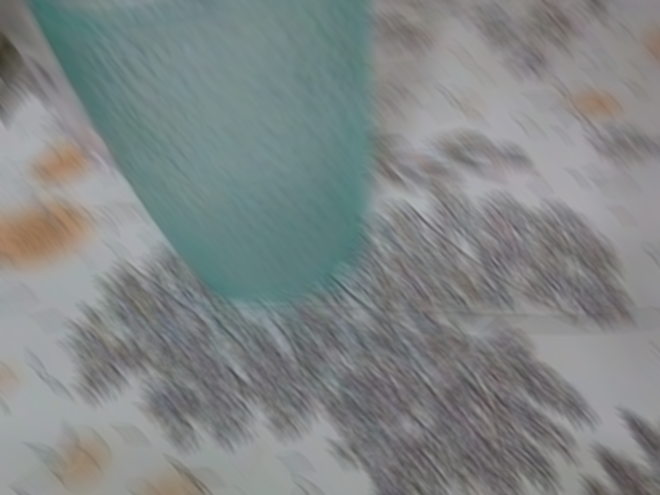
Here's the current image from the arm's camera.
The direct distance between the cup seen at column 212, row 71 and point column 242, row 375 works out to 9 centimeters.
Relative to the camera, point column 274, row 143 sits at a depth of 18 centimeters.
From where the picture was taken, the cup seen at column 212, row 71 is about 16 centimeters away.
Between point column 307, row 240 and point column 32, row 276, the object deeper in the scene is point column 32, row 276.
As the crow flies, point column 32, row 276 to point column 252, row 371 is 9 centimeters.
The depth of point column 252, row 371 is 21 centimeters.
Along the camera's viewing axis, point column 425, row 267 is 23 centimeters out.
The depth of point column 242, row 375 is 21 centimeters.
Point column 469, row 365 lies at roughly 20 centimeters from the camera.
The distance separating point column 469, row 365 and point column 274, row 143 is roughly 7 centimeters.
